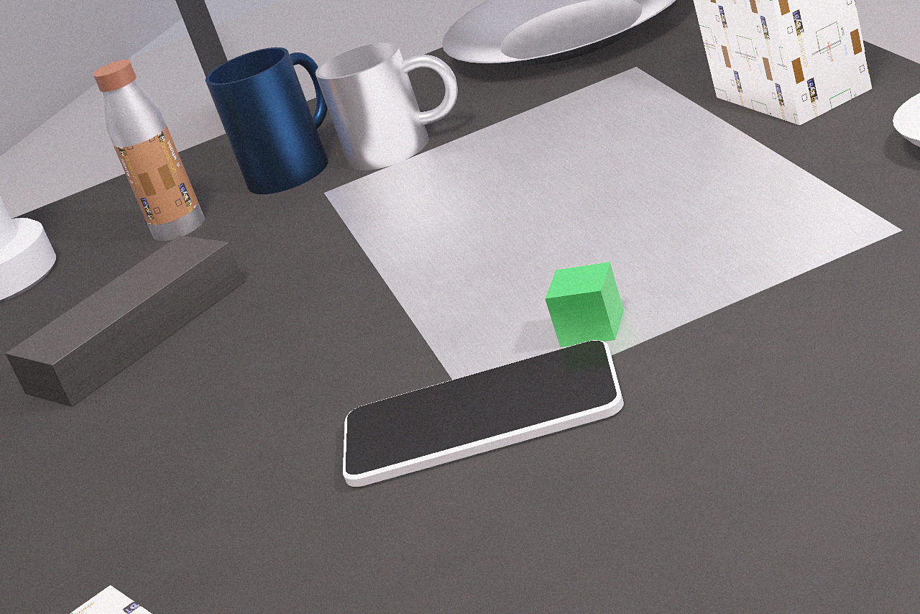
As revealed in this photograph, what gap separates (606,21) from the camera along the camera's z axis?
1.401m

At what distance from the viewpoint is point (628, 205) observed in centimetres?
107.3

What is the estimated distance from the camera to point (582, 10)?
56.99 inches

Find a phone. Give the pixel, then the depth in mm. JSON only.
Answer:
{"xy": [480, 413], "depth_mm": 880}

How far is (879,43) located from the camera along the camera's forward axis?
361.5 cm

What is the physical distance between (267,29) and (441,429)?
14.796 ft

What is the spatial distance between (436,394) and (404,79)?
0.415m

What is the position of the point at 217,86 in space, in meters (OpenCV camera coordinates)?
(-0.190, -0.173, 1.254)

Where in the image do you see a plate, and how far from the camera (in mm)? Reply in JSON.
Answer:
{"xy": [544, 29], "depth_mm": 1434}

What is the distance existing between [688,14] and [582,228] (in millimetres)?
380

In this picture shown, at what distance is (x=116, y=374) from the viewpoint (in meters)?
1.081

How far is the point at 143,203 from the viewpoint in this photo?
125.8 centimetres

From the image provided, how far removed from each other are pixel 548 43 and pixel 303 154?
0.256m

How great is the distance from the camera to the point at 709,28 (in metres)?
1.151

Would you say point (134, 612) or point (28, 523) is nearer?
point (134, 612)

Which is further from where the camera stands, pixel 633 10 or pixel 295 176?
pixel 633 10

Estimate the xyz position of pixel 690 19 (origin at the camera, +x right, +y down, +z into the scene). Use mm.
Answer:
(195, -244, 1355)

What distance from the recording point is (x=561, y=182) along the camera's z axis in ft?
3.738

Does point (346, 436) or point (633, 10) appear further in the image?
point (633, 10)
